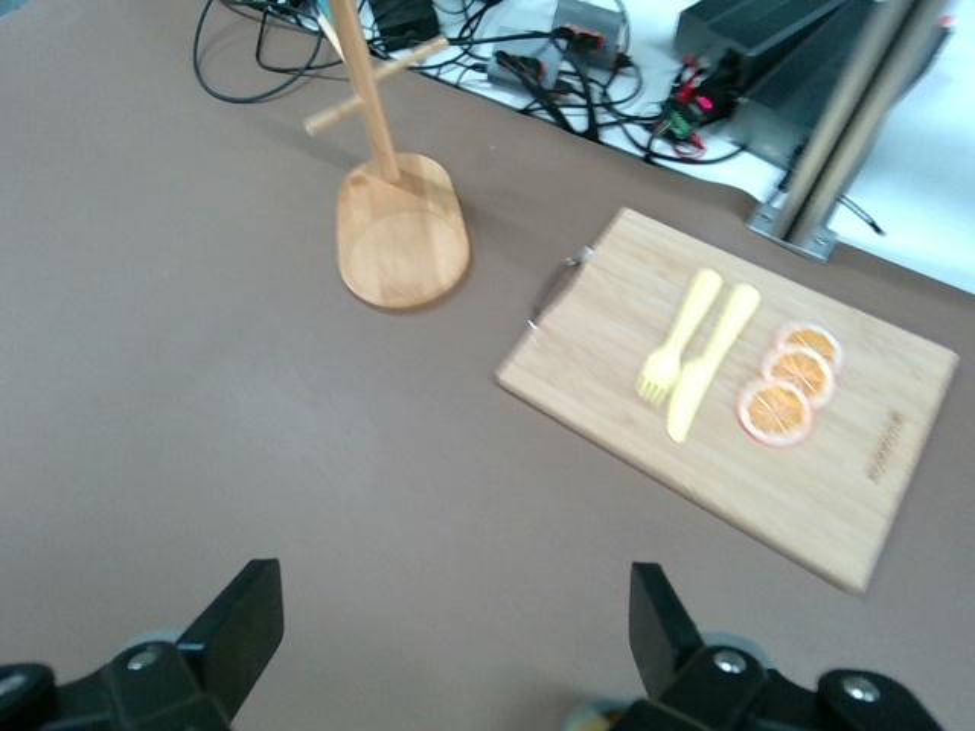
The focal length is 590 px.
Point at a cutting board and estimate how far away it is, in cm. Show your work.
Position in the image: (820, 498)
Edges: (557, 300), (910, 476)
Apparent size = √((910 − 557)² + (476 − 300)²) = 394 px
Physical size ≈ 32.7 cm
Depth = focal length × physical size ÷ apparent size = 590 × 32.7 ÷ 394 = 49.0 cm
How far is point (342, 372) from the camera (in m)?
0.565
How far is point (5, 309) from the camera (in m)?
0.630
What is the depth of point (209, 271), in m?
0.637
